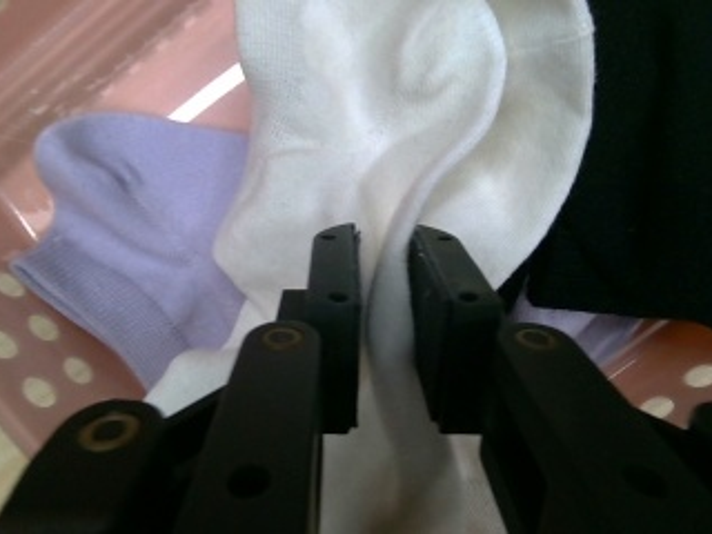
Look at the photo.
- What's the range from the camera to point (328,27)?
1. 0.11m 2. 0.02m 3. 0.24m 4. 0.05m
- 1
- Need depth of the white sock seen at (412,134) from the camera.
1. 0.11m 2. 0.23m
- 1
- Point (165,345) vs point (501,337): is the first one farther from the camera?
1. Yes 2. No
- 1
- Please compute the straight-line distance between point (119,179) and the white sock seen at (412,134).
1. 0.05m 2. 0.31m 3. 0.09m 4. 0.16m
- 3
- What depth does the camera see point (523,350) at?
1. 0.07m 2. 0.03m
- 1
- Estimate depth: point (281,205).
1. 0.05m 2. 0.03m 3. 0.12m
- 3
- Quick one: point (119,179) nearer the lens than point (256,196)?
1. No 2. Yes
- 1
